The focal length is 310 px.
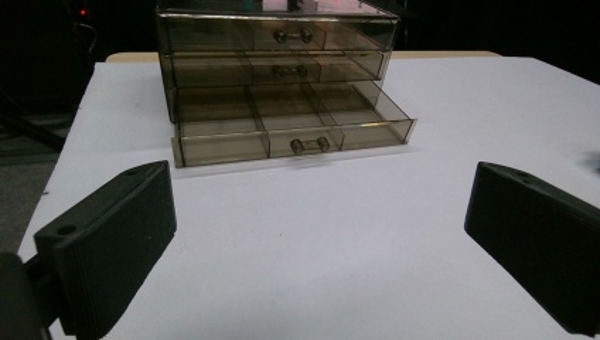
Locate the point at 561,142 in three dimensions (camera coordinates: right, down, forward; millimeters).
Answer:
(315, -32, 364)

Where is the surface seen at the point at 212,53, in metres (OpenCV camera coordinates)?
(-0.077, -0.105, 0.275)

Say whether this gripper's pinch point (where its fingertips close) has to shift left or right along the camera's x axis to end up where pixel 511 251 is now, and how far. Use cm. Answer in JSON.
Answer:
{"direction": "right", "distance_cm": 4.6}

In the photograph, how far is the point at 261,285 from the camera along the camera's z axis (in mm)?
183

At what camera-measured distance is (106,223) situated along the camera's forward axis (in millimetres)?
63

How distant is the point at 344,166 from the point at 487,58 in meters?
0.506

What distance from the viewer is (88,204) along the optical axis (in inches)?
2.62

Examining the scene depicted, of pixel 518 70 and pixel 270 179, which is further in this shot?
pixel 518 70

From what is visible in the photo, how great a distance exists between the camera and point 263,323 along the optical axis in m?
0.166

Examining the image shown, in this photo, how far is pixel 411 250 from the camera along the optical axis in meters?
0.214

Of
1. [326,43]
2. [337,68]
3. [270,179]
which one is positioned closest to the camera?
[270,179]

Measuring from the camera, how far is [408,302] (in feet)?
0.601

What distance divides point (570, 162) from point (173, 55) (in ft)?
1.380

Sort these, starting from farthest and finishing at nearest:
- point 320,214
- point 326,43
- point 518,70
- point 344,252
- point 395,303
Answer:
point 518,70 → point 326,43 → point 320,214 → point 344,252 → point 395,303

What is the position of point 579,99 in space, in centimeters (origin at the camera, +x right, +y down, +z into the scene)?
(44.5, -11.0, 48.2)

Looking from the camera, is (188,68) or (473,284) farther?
(188,68)

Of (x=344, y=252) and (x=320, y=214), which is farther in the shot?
(x=320, y=214)

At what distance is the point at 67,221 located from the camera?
0.060 metres

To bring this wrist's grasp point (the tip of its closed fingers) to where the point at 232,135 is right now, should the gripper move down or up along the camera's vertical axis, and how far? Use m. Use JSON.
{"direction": "up", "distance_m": 0.035}

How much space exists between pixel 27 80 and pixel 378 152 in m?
1.712

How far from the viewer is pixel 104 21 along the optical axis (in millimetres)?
1520

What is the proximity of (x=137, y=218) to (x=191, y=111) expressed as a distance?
26.8 cm

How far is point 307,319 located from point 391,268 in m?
0.066

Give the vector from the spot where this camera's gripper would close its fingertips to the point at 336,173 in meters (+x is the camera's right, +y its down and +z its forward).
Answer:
(0.022, -0.003, 0.158)

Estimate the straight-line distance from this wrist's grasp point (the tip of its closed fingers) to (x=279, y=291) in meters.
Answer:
0.097

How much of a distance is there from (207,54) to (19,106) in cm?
161.0

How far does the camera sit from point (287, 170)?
0.874 ft
